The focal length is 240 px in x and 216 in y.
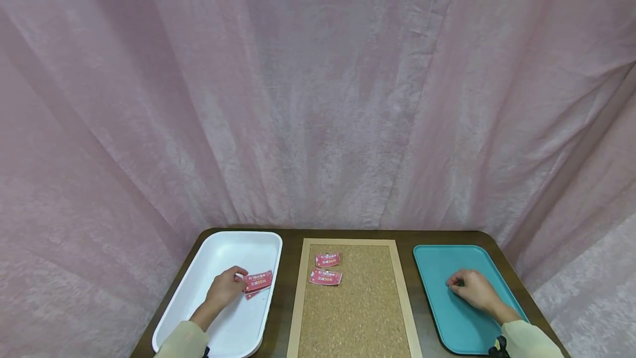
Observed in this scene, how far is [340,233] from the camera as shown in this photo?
839mm

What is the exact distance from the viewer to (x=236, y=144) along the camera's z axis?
609 millimetres

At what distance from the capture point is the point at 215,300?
53.4cm

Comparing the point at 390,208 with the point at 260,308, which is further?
the point at 390,208

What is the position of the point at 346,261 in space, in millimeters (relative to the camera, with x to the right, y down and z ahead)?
(79, 283, 733)

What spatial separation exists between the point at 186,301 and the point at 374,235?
0.592m

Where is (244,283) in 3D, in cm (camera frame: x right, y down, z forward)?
(-20.7, 31.8, 64.9)

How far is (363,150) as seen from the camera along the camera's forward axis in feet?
1.958

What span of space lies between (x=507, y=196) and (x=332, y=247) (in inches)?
21.21

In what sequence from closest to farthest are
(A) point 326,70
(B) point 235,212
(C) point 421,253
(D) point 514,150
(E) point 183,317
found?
(A) point 326,70, (D) point 514,150, (E) point 183,317, (C) point 421,253, (B) point 235,212

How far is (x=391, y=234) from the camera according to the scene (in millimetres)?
823

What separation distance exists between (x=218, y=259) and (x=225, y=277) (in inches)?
5.39

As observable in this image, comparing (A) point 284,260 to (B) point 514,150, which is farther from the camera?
(A) point 284,260

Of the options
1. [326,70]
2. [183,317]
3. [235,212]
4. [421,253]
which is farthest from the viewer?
[235,212]

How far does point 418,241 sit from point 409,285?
0.176 metres

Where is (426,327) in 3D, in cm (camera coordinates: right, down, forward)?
(25.7, 40.6, 58.4)

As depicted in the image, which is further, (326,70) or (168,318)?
(168,318)

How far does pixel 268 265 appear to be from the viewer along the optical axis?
725 mm

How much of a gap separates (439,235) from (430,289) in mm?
231

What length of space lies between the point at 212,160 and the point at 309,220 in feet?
1.237

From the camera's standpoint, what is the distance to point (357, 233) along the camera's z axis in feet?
2.742

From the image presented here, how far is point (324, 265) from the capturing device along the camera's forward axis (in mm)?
720

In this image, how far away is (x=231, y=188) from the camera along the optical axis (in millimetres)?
732
